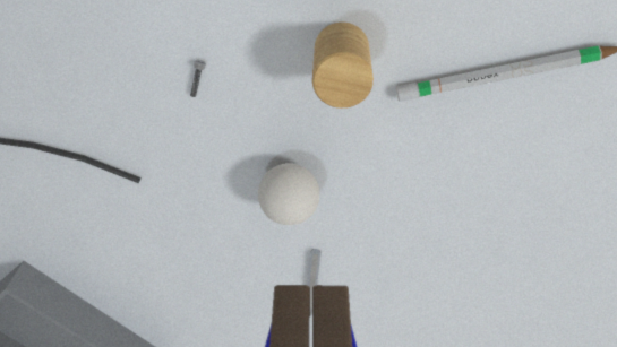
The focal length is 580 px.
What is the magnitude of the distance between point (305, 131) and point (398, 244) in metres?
0.12

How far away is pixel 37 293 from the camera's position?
47.0 centimetres

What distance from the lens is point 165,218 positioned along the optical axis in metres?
0.45

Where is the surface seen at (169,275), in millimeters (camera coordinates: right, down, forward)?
(-115, 84, 481)

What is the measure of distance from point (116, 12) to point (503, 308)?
37.5 centimetres

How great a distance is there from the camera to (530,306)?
0.49 meters

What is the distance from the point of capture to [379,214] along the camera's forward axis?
437 mm

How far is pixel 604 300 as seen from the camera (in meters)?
0.48

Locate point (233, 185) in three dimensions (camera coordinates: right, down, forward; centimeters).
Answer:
(-5.5, 0.9, 42.7)

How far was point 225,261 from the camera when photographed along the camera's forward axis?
1.542 feet

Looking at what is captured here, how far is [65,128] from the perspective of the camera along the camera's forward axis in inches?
15.92

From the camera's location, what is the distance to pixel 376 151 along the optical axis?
0.41 meters

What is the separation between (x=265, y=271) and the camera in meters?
0.47

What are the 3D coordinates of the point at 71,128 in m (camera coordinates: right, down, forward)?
(-0.166, -0.031, 0.404)

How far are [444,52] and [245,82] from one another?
5.03 inches
